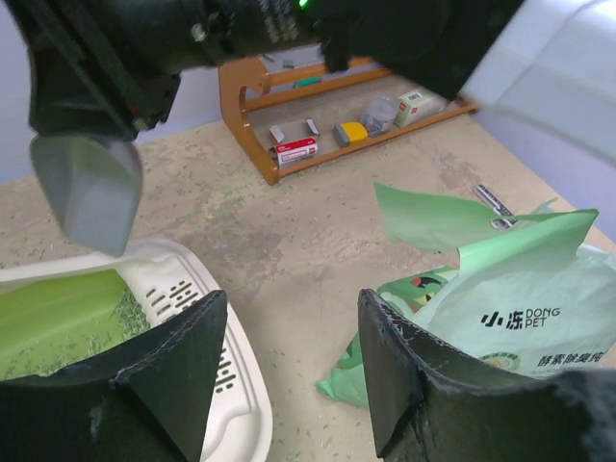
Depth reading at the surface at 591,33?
In this image, the depth of the surface at 591,33 is roughly 13.1 cm.
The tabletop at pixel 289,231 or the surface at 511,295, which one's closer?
Between the surface at 511,295 and the tabletop at pixel 289,231, the one more in the foreground is the surface at 511,295.
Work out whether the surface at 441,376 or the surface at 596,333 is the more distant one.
Between the surface at 441,376 and the surface at 596,333, the object deeper in the scene is the surface at 596,333.
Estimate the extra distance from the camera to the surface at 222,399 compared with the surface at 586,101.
The surface at 222,399 sits deeper in the scene than the surface at 586,101, by 18.2 cm.
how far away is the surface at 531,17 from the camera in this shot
Along the camera's viewing axis, the surface at 531,17 is 13.3 cm out.
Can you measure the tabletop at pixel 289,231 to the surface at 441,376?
distance from the tabletop at pixel 289,231 to the surface at 441,376 is roughly 49.0 cm
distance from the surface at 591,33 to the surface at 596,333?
A string stretched from the surface at 591,33 to the surface at 596,333 would measure 24.1 cm.
